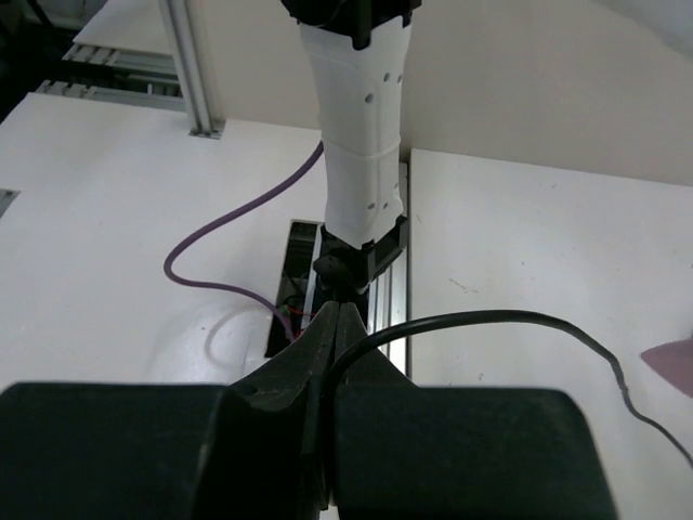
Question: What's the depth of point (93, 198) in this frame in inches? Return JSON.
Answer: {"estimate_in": 23.1}

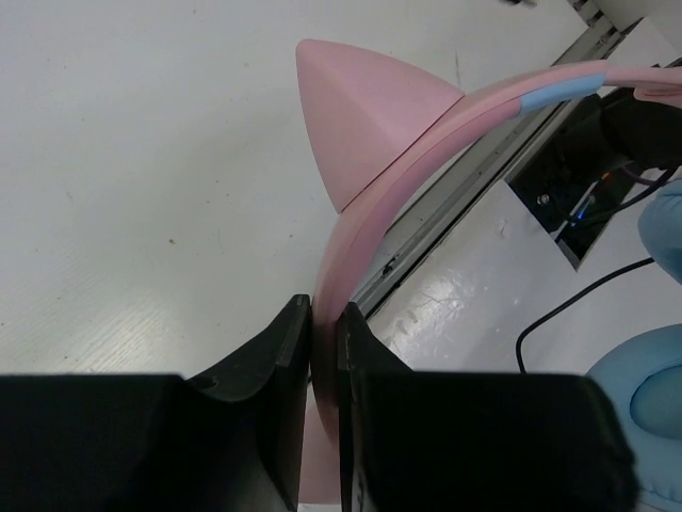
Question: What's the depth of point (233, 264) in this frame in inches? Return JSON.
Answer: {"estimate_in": 13.0}

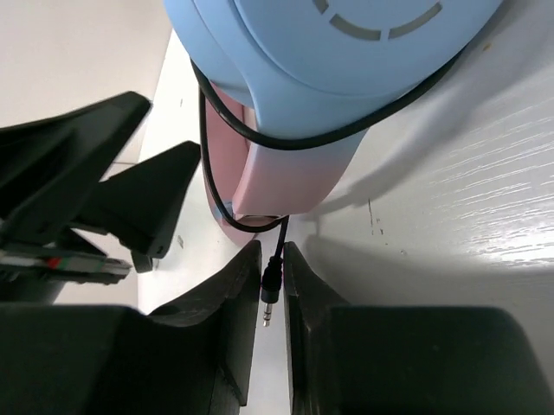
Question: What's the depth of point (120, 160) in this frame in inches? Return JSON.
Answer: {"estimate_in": 34.6}

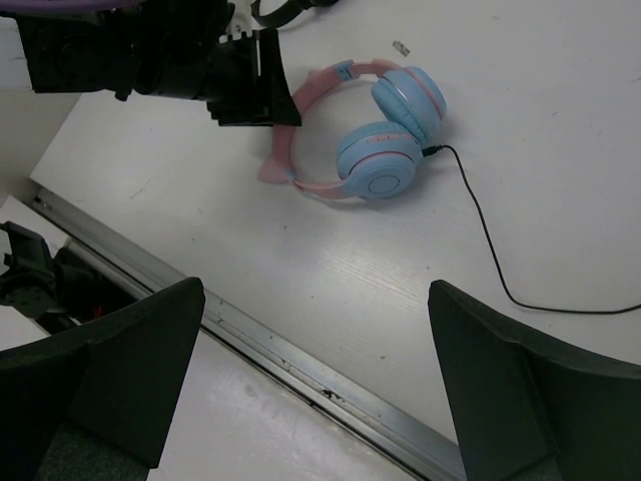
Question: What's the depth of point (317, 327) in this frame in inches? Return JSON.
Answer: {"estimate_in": 16.7}

